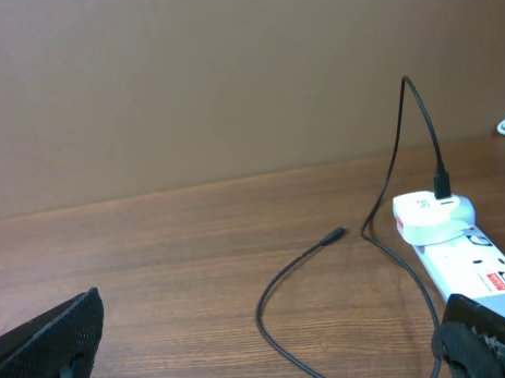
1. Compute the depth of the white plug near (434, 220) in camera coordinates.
The depth is 33.0 cm.
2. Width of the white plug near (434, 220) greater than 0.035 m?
yes
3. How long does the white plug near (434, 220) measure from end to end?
Estimated 7.1 cm.
